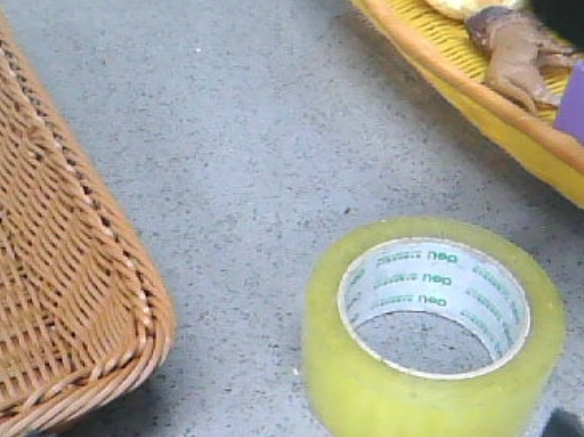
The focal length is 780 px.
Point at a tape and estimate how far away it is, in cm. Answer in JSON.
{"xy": [409, 418], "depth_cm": 30.7}
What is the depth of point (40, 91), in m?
0.386
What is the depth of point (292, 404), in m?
0.353
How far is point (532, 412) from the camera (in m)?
0.334
